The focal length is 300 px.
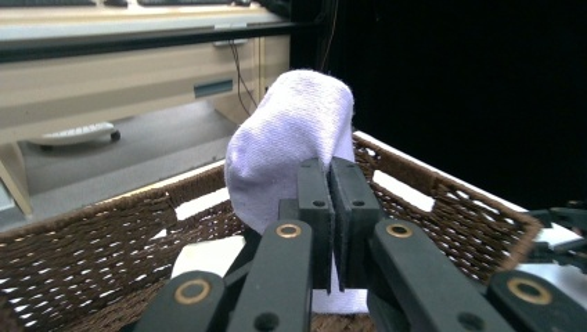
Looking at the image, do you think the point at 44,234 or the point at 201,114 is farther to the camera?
the point at 201,114

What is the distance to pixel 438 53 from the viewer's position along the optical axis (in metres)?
1.225

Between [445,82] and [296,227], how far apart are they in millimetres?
1367

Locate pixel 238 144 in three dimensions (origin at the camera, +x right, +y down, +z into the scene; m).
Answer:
(-0.025, -0.010, 0.135)

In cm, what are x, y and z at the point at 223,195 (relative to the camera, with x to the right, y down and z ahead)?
(-8.2, 3.4, 35.0)

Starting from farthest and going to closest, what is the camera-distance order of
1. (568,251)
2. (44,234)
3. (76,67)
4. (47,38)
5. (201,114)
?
(201,114)
(76,67)
(47,38)
(568,251)
(44,234)

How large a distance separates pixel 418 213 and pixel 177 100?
137.8cm

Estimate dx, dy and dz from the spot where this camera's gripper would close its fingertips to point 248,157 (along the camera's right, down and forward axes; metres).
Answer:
(-0.029, -0.011, 0.018)

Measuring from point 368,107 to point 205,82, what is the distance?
846 mm

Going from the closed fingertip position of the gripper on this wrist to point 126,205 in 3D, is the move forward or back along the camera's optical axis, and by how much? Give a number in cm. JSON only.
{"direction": "forward", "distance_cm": 16.4}

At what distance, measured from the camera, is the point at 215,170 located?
325 mm

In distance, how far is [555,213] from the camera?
373mm

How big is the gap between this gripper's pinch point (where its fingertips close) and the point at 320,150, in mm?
15

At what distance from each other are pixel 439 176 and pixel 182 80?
137.3 centimetres

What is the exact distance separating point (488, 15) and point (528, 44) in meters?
0.173

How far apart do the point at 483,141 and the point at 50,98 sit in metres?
1.699

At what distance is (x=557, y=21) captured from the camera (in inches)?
35.78

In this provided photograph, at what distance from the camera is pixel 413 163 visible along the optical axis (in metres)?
0.339

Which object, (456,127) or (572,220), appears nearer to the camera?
(572,220)

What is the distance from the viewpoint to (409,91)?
4.513 ft

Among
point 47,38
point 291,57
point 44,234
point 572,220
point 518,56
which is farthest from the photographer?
point 291,57

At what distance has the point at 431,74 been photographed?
126.8cm

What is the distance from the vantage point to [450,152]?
51.14 inches

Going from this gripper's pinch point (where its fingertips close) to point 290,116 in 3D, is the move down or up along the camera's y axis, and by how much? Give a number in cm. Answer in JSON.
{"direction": "up", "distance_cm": 2.7}

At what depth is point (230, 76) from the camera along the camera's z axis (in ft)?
5.153

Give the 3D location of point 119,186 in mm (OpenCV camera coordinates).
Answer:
(-829, 95, 1424)

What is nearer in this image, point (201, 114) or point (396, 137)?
point (396, 137)
